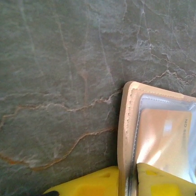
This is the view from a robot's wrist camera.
How far in the gripper's pointing direction does the card holder seen at (171, 130) lie beyond the fingertips, in m? Tell me briefly. Around 0.033 m forward.
what correction lines the end effector up with the card holder seen at (171, 130)? horizontal and vertical
Answer in m. Tell me briefly. 0.030 m to the right and 0.006 m up.
